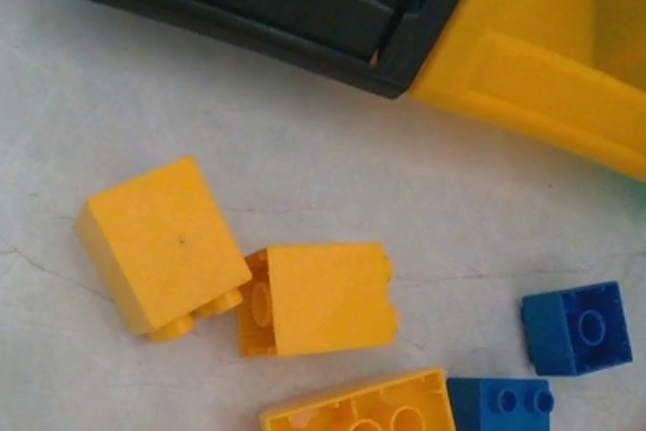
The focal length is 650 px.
Comparing the yellow brick near (315, 299) with the blue brick near (577, 336), the nearer to the camera is the yellow brick.
Seen from the camera, the yellow lego near (154, 235) lies at a depth of 17.0 centimetres.
The breadth of the blue brick near (577, 336) is about 3.7 centimetres.
